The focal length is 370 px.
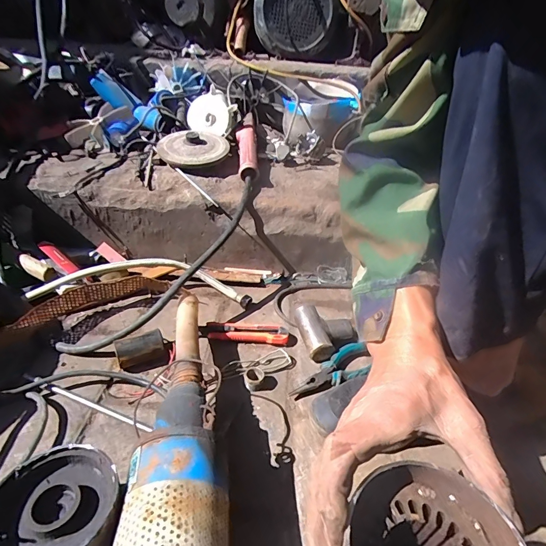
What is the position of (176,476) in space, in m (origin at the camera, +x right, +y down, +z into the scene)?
(-0.082, 0.173, 0.316)

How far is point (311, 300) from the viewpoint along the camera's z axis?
2.341ft

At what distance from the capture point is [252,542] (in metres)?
0.358

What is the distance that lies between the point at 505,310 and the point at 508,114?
161 millimetres

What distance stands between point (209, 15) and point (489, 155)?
1195 millimetres

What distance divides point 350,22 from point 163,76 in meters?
0.595

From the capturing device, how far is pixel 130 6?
1139mm

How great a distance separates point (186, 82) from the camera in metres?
1.053

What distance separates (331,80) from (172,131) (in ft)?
1.584

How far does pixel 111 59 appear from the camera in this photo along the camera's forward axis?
992 millimetres

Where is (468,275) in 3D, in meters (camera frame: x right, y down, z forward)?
(0.151, 0.002, 0.288)

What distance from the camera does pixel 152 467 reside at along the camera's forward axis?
1.059 ft

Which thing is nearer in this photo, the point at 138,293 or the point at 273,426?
the point at 273,426

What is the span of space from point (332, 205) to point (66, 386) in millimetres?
552

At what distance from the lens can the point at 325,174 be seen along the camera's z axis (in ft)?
2.740

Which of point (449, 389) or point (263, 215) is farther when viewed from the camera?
point (263, 215)

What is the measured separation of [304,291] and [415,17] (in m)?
0.518

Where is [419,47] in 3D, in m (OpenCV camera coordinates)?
(0.109, -0.167, 0.275)

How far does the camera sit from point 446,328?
12.51 inches

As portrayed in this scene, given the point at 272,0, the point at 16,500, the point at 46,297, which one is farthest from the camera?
the point at 272,0

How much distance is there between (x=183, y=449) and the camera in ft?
1.102

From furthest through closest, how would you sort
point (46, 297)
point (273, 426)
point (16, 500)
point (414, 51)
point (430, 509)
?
point (46, 297) → point (273, 426) → point (16, 500) → point (414, 51) → point (430, 509)

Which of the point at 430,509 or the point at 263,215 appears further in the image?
the point at 263,215
